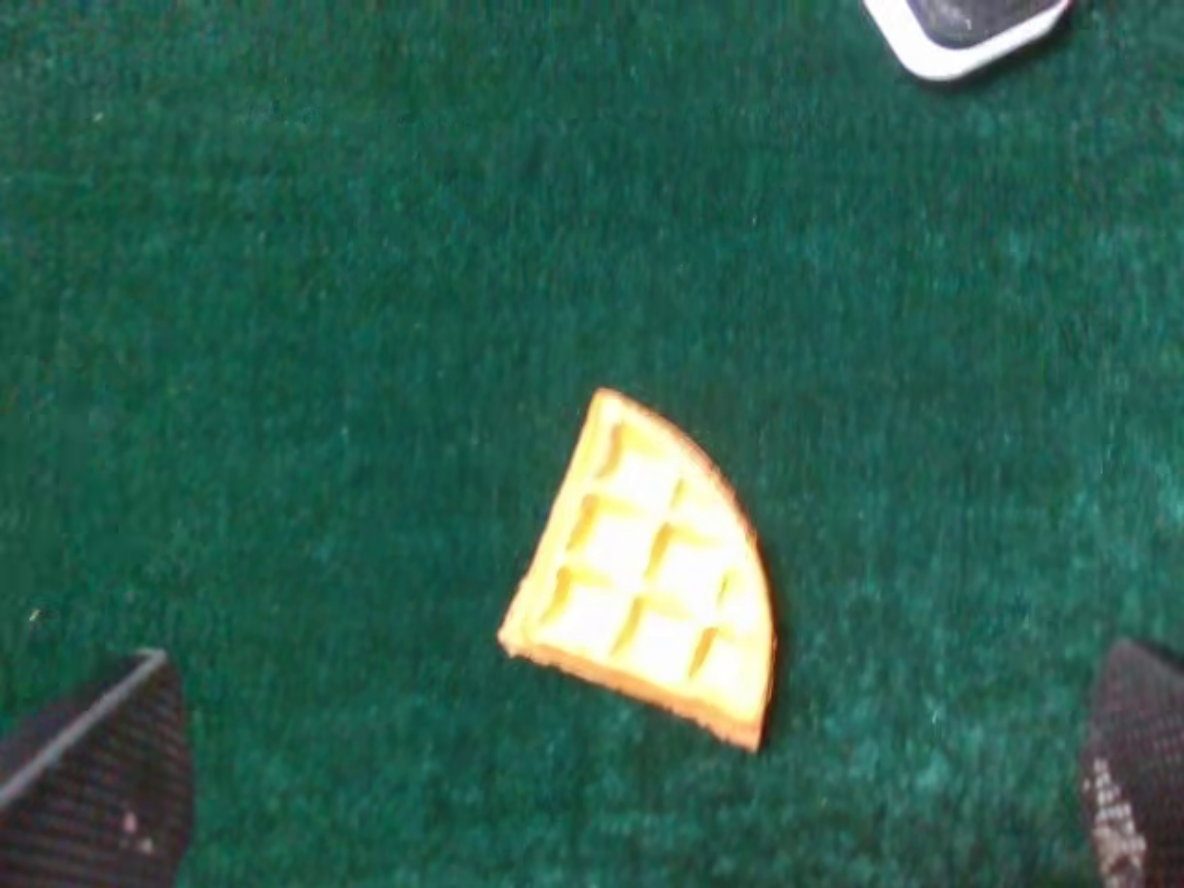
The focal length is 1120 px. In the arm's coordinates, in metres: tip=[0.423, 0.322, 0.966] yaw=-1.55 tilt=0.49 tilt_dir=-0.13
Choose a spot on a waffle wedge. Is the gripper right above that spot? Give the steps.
Waffle wedge: at (648, 576)
Where the gripper would land: (558, 608)
Error right in the picture ≈ 0.027 m
Error up in the picture ≈ 0.009 m
Picture right, in the arm's axes = (cos(yaw), sin(yaw)) = (cos(-1.55), sin(-1.55)) = (0.021, -1.000)
Picture up, in the arm's axes = (-sin(yaw), cos(yaw)) = (1.000, 0.021)
Move = error right × picture right + error up × picture up = 0.027 × (0.021, -1.000) + 0.009 × (1.000, 0.021) = (0.010, -0.027) m
Goal = tip + move = (0.423, 0.322) + (0.010, -0.027) = (0.433, 0.295) m
Distance to move = √(0.010² + (-0.027)²) = 0.029 m
Lined up (within 0.02 m)? 0.029 ≥ 0.02, so no
